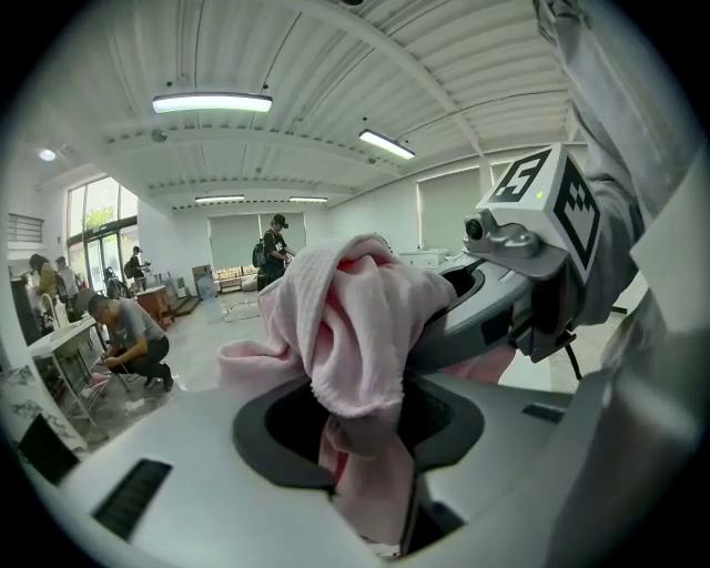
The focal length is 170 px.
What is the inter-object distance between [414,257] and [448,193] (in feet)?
5.557

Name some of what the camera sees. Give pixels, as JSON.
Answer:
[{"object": "cloth", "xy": [344, 323]}]

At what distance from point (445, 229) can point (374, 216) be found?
217.3 cm

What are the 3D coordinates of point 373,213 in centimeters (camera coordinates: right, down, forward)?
(51.8, -212.6, 488.4)

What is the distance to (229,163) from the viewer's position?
2.277m

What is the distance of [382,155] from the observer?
9.673 ft

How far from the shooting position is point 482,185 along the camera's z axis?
263.7cm

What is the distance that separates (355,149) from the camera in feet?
8.717

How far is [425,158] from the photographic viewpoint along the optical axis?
9.818 ft

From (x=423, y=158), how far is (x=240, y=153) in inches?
141.66

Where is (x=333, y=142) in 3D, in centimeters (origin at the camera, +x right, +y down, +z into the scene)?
(-39.5, -242.4, 237.5)

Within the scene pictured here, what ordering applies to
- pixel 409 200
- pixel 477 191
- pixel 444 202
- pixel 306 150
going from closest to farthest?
1. pixel 306 150
2. pixel 477 191
3. pixel 444 202
4. pixel 409 200

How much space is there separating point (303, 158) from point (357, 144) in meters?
1.091

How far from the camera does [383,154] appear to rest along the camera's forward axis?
9.558 ft

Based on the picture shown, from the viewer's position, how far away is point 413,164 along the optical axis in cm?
329.2

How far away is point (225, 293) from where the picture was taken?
14.324ft

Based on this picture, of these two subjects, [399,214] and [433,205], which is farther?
[399,214]
